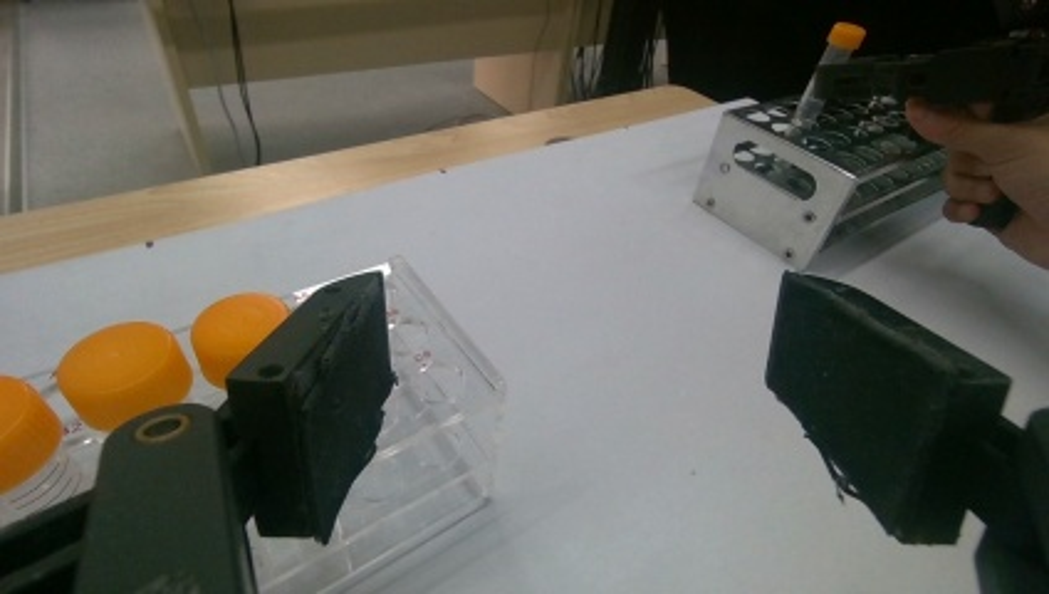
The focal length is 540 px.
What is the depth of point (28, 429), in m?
0.097
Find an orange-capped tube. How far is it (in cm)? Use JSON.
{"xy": [238, 320], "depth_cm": 11.7}
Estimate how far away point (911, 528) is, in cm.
7.0
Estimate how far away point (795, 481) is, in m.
0.242
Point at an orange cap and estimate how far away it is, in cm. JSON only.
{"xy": [124, 374], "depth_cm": 10.4}
